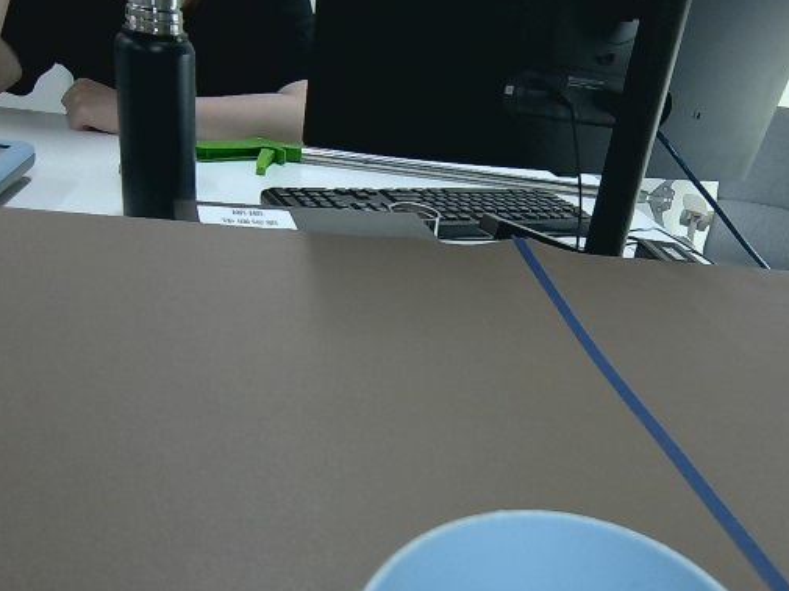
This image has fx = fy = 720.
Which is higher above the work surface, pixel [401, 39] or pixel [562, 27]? pixel [562, 27]
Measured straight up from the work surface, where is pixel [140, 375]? 0.0 cm
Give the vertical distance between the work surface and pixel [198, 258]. 0.0 cm
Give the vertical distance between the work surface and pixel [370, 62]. 10.4 cm
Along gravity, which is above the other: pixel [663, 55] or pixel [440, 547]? pixel [663, 55]
